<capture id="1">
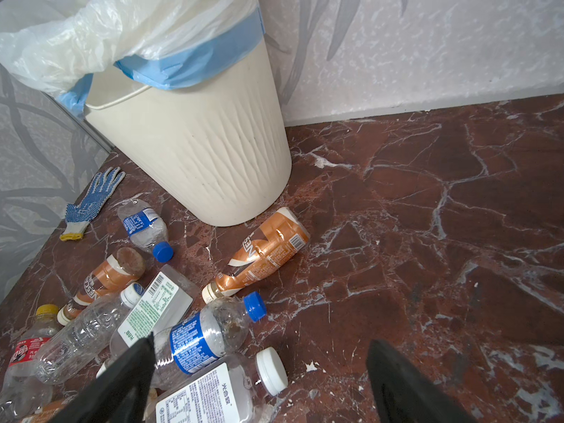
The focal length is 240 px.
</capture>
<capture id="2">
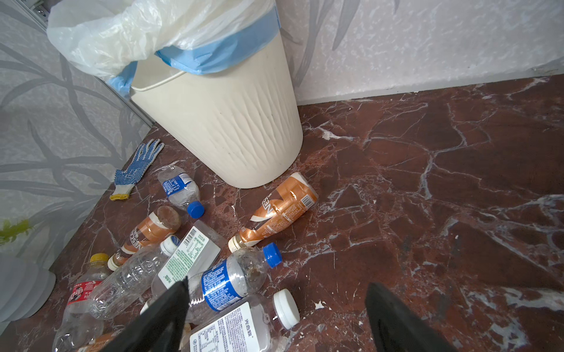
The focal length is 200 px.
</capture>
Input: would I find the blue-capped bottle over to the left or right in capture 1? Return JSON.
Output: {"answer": "left"}
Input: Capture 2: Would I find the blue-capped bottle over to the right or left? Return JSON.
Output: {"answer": "left"}
